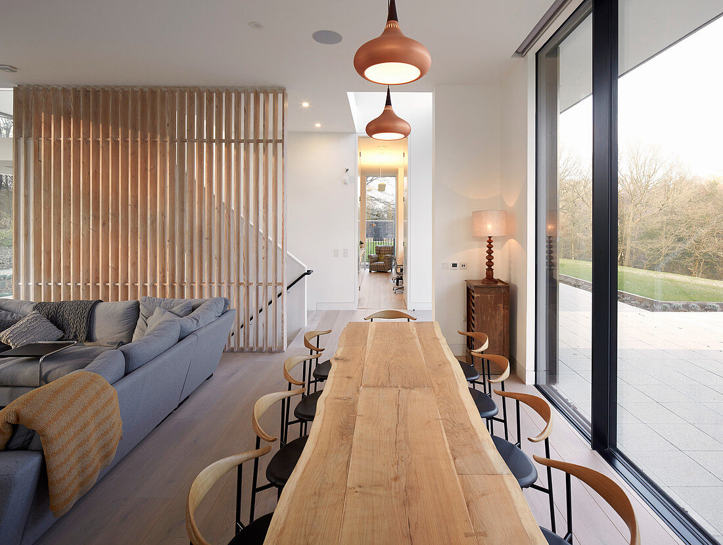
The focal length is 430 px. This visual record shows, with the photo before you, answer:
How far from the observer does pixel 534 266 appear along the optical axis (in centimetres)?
409

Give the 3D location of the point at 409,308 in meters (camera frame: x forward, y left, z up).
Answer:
(8.14, -0.91, -0.69)

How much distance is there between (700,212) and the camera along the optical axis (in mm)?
1942

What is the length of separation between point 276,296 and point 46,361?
7.96 ft

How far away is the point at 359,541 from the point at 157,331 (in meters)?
2.78

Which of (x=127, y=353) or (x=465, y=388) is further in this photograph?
(x=127, y=353)

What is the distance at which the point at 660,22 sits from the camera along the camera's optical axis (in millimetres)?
2211

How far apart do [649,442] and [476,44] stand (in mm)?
3469

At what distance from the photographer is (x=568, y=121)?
3408 mm

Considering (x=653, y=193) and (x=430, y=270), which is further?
(x=430, y=270)

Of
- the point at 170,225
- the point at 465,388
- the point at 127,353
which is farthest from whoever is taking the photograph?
the point at 170,225

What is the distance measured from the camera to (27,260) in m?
5.22

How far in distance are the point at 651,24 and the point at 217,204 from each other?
4475mm

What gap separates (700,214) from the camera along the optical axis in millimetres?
1946

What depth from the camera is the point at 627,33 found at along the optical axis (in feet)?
8.27

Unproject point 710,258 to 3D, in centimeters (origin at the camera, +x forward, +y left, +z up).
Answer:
(189, -154, 6)

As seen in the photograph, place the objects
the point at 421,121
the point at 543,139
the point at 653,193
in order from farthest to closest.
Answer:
the point at 421,121, the point at 543,139, the point at 653,193

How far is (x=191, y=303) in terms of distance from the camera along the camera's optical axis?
4.30m

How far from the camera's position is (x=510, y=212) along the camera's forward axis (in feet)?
15.0

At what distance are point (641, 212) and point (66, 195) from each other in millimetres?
5939

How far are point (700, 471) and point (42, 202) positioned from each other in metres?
6.58

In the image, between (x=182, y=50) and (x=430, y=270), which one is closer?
(x=182, y=50)

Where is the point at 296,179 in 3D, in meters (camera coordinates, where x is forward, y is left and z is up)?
(7.96, 1.21, 1.73)
